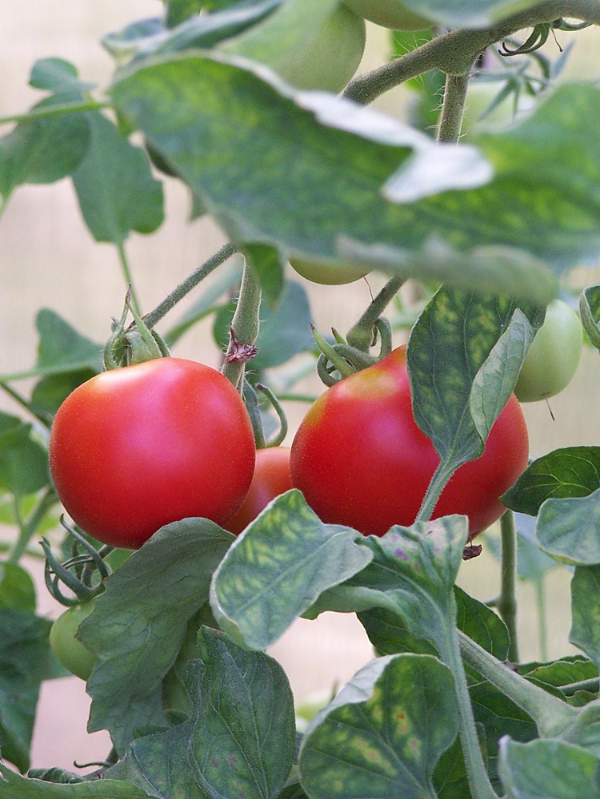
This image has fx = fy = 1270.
Ignore everything else; how wide is the ripe red tomato located at x=395, y=455? Give it in centimeters. 7.2 centimeters
How much length does the small green tomato located at x=551, y=355 have? Give it in centimeters. 3.5 centimeters
open gripper how much for the tomato stem located at x=509, y=581? Give it in centimeters. 0.5 centimeters
Which has the lower depth value, the ripe red tomato located at x=395, y=455 or the tomato stem located at x=509, y=581? the ripe red tomato
Next, the distance between the small green tomato located at x=551, y=355 and the ripe red tomato located at x=395, y=455. Give it in centimeters. 7.8 centimeters
